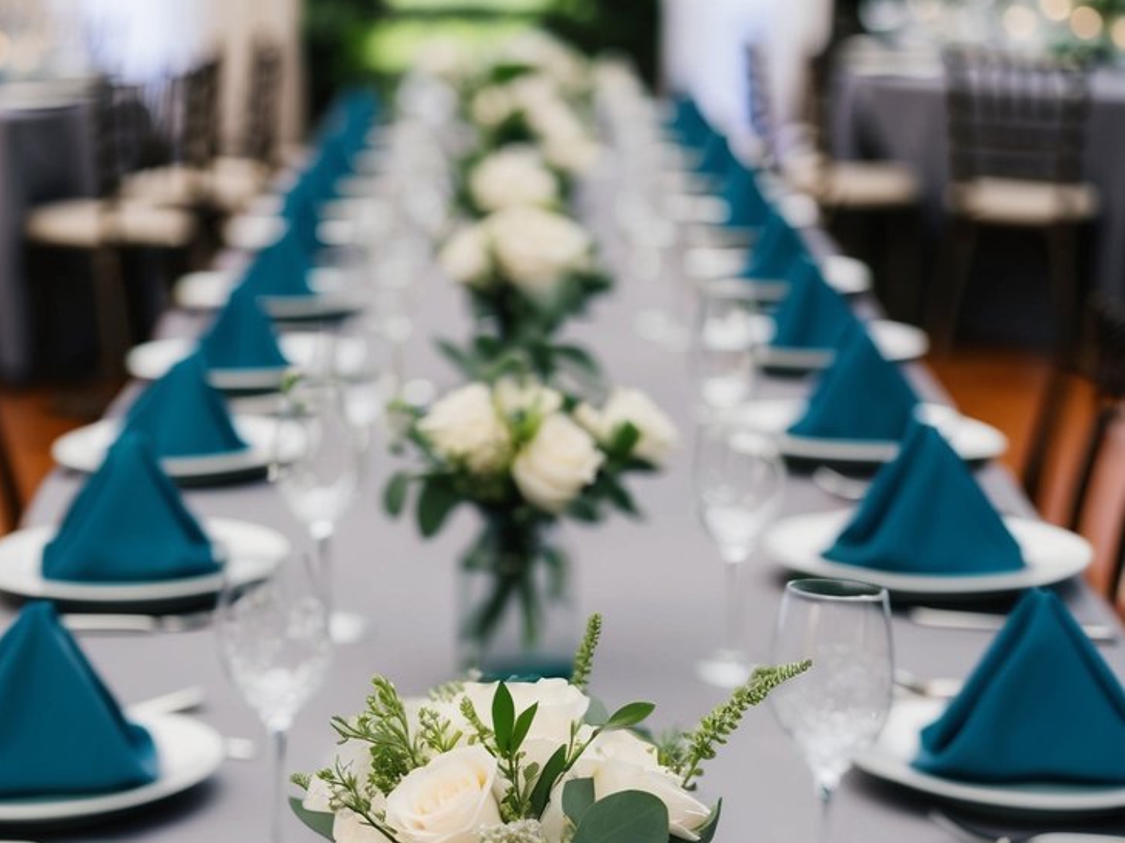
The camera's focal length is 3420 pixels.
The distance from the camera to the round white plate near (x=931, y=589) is 247.5 centimetres.
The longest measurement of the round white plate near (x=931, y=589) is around 24.4 centimetres.
